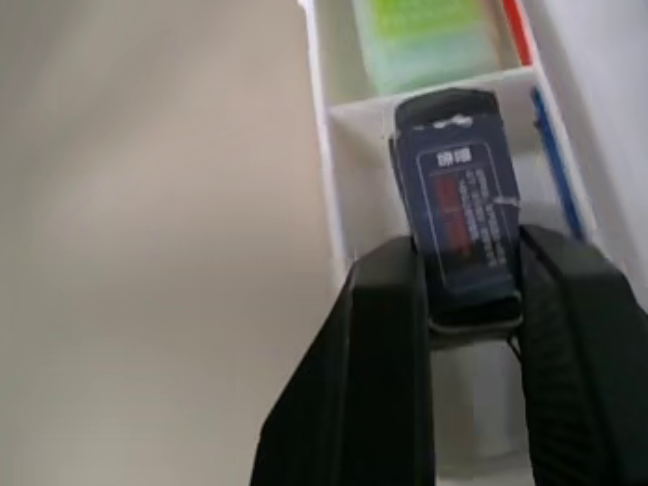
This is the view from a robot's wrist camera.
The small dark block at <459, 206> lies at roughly 10.0 cm from the camera.
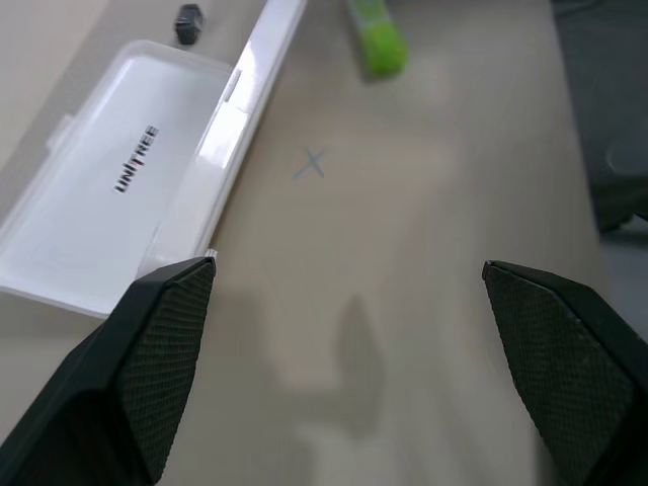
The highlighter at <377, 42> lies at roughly 26.7 cm from the camera.
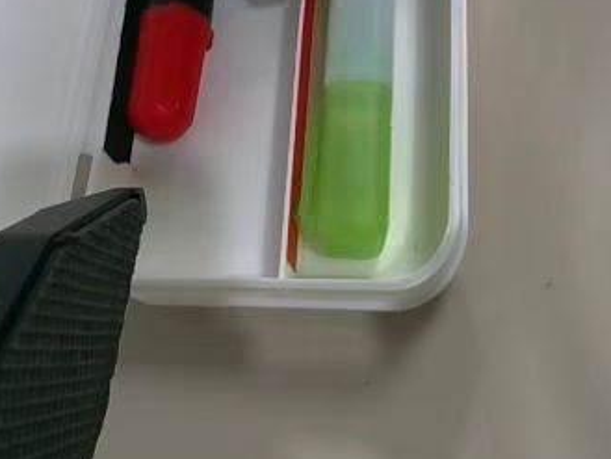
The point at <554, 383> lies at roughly 15.2 cm from the camera.
